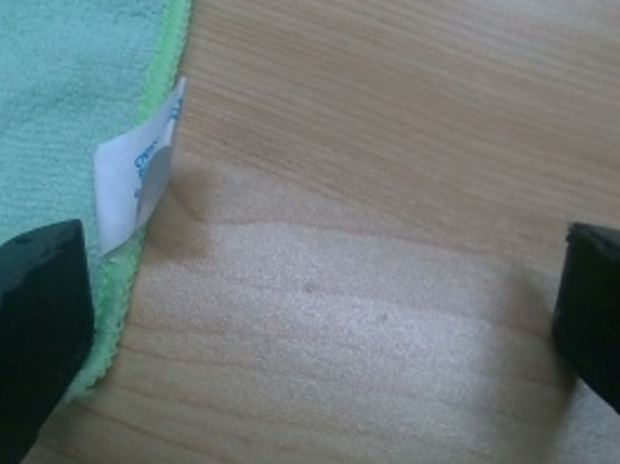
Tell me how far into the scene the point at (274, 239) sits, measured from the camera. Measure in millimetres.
109

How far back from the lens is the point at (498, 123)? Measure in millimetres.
123

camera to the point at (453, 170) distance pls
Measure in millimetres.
118

